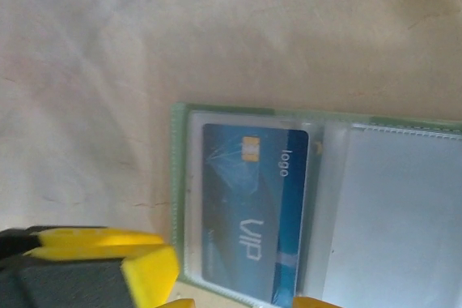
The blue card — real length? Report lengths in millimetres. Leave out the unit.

85

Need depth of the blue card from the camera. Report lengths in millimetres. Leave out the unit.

147

